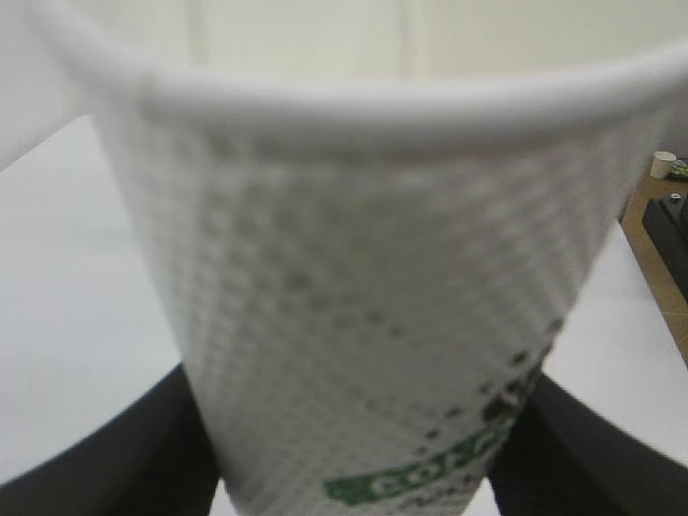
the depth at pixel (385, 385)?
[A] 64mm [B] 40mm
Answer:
A
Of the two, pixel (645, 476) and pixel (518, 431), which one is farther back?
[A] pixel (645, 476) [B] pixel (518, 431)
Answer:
B
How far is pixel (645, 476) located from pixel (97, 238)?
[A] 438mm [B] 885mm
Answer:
A
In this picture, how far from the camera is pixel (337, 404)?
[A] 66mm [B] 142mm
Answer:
A
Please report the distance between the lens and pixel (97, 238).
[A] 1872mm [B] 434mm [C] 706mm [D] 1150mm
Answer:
B
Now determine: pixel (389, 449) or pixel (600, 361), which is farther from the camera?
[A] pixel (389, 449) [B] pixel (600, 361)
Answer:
B
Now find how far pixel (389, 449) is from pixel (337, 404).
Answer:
12mm
